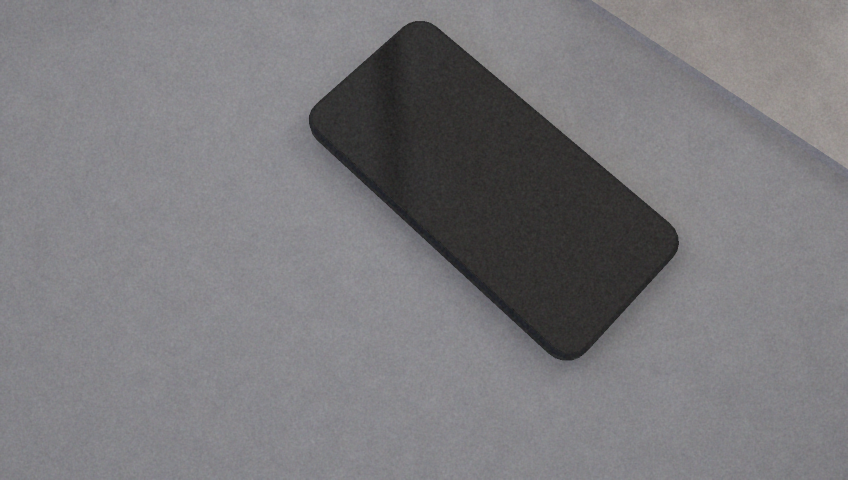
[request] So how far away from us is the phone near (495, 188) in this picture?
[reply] The camera sees the phone near (495, 188) at a depth of 34.8 cm.
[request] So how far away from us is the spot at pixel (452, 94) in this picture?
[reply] The camera sees the spot at pixel (452, 94) at a depth of 36.1 cm.
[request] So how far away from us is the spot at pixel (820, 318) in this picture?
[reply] The camera sees the spot at pixel (820, 318) at a depth of 34.0 cm.
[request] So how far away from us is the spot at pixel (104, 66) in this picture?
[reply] The camera sees the spot at pixel (104, 66) at a depth of 37.4 cm.
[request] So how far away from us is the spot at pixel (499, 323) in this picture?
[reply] The camera sees the spot at pixel (499, 323) at a depth of 33.8 cm.
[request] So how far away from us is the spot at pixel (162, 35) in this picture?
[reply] The camera sees the spot at pixel (162, 35) at a depth of 37.9 cm.
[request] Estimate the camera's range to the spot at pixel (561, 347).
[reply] Judging by eye, the spot at pixel (561, 347) is 32.7 cm from the camera.
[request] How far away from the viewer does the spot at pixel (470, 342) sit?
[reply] The range from the camera to the spot at pixel (470, 342) is 33.6 cm.
